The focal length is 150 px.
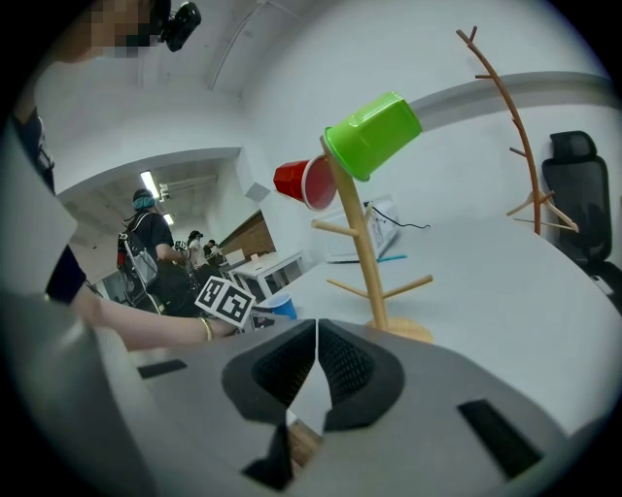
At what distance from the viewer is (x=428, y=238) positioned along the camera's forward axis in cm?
61.1

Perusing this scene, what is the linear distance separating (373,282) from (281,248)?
1745mm

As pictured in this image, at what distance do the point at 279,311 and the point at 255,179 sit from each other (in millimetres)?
1534

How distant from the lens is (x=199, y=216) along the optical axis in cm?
425.5

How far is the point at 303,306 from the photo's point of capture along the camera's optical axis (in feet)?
1.497

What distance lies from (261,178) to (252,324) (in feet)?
5.351

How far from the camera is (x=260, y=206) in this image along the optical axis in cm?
183.8

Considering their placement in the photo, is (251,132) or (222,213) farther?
(222,213)

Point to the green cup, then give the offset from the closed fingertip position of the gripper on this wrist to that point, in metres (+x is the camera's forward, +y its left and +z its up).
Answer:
[374,134], offset (-0.006, -0.056, 0.146)

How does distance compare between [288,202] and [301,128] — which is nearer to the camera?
[301,128]

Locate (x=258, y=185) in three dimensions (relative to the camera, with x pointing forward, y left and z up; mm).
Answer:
(1510, 656, 663)

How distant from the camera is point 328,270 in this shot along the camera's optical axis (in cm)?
69.4

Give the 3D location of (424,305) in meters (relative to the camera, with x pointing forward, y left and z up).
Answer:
(0.269, -0.239, -0.135)

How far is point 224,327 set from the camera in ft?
0.747

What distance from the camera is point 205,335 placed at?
0.205 metres

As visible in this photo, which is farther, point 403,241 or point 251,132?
point 251,132

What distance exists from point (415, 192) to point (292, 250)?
131.1 centimetres

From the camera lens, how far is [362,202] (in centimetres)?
53.6
